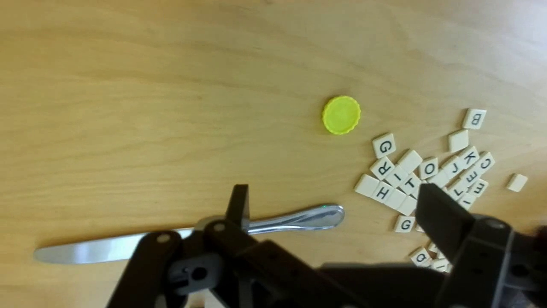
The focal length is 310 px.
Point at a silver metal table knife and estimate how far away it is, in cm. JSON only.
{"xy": [109, 249], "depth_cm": 24.2}
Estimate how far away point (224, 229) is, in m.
0.113
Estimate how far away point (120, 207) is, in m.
0.236
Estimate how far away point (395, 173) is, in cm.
29.1
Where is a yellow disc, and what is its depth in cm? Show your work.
Location: (342, 110)
Edge pixels: (322, 115), (360, 115)
Span in pixels = 360 - 322 = 38 px
True span ≈ 3.2 cm
Distance from the camera = focal length * true span / span in pixels = 310 * 3.2 / 38 = 26.1 cm
